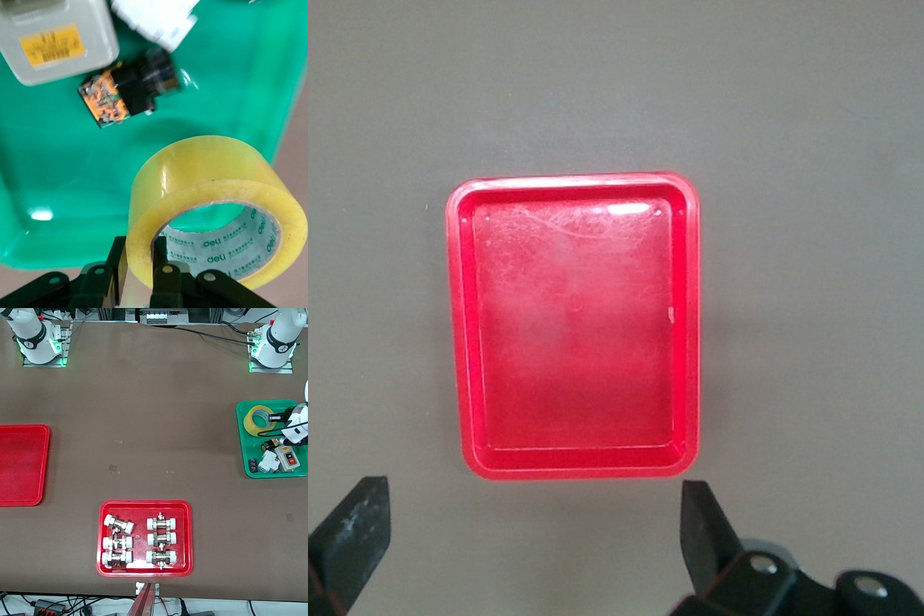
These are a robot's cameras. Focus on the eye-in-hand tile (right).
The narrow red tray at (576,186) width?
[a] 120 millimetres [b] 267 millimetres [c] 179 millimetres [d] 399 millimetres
[b] 267 millimetres
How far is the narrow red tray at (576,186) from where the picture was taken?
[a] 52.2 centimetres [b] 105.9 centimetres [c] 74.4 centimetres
[a] 52.2 centimetres
